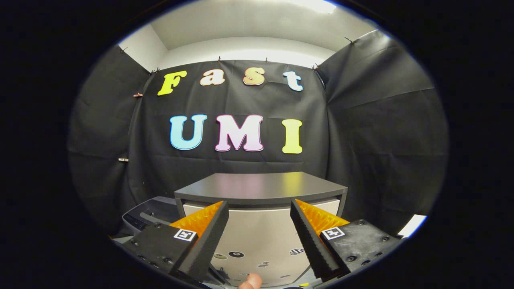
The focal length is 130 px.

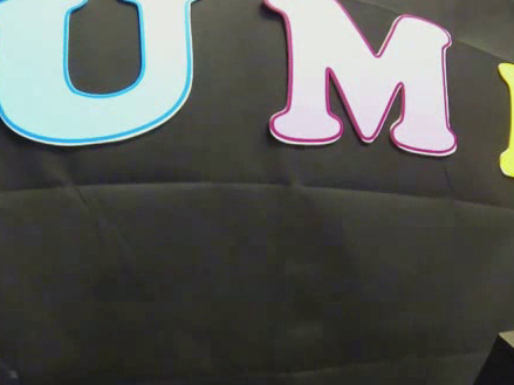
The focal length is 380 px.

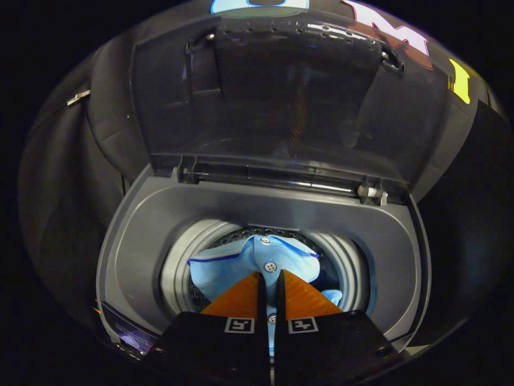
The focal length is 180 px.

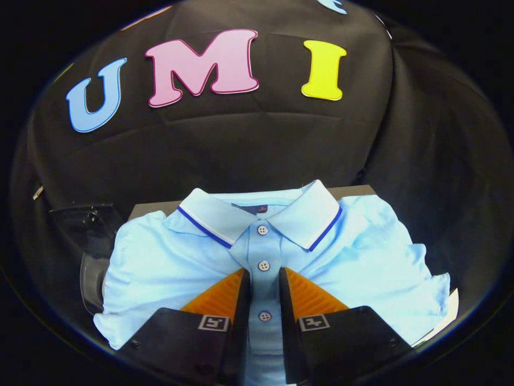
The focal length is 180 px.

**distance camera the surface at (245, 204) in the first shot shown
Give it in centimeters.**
22.8

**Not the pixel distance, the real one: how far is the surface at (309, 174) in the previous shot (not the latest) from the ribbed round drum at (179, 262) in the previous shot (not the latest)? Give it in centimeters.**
21.5

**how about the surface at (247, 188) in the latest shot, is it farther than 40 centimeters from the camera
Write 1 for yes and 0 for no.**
1

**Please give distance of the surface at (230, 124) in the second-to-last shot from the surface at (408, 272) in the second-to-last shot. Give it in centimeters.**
27.9

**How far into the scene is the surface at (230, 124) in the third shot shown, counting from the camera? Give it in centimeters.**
17.6

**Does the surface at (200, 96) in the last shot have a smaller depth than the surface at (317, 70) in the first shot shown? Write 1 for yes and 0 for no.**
1

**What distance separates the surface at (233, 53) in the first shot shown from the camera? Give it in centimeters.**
100.9

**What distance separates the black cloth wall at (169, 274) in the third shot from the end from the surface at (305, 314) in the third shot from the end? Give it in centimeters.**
24.2

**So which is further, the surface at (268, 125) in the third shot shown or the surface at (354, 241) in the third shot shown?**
surface at (354, 241) in the third shot shown

